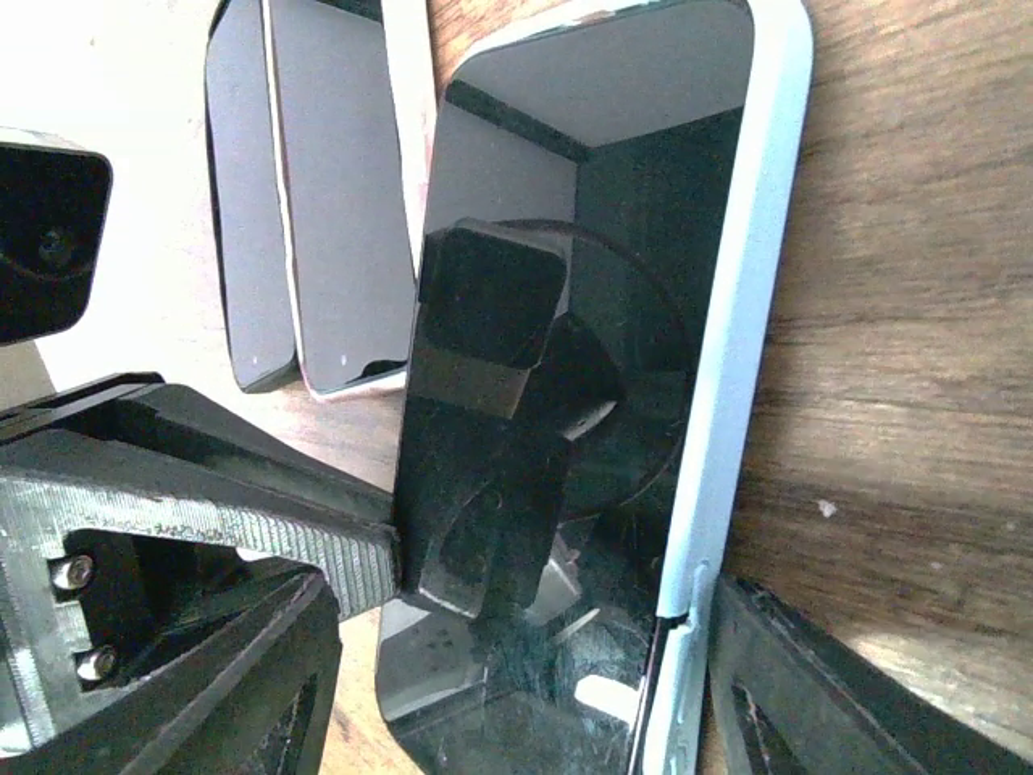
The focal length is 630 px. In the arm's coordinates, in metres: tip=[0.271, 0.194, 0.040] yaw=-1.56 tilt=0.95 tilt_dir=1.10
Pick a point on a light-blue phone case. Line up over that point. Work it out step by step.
Light-blue phone case: pixel (733, 370)
Spot straight below the gripper: (565, 601)
Offset right in the image ≈ 0.025 m
Offset up in the image ≈ 0.038 m
Image right, in the arm's axes = (cos(yaw), sin(yaw)) = (cos(-1.56), sin(-1.56)) = (0.011, -1.000)
Image up, in the arm's axes = (-sin(yaw), cos(yaw)) = (1.000, 0.011)
Move = offset right × image right + offset up × image up = 0.025 × (0.011, -1.000) + 0.038 × (1.000, 0.011) = (0.038, -0.025) m
Goal = tip + move = (0.271, 0.194) + (0.038, -0.025) = (0.309, 0.169) m
Distance to move = √(0.038² + (-0.025)²) = 0.045 m
Lined up before moving (within 0.02 m)? 0.045 ≥ 0.02, so no
